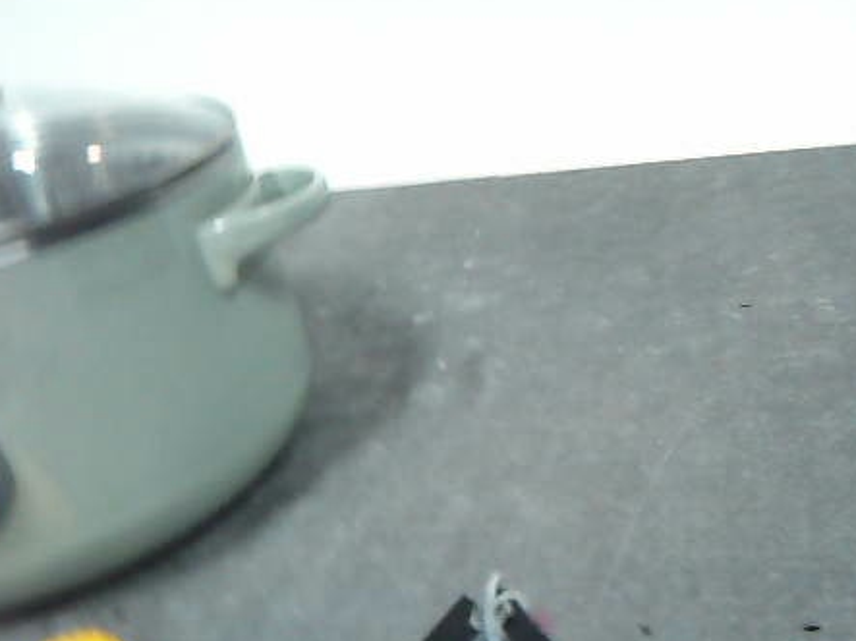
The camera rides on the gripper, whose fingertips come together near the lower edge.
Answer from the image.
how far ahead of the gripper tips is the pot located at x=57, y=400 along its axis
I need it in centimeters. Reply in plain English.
The axial distance from the jaws to the pot located at x=57, y=400 is 16.1 cm.
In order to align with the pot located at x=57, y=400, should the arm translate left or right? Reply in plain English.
The side of the gripper that the pot located at x=57, y=400 is on is the left.
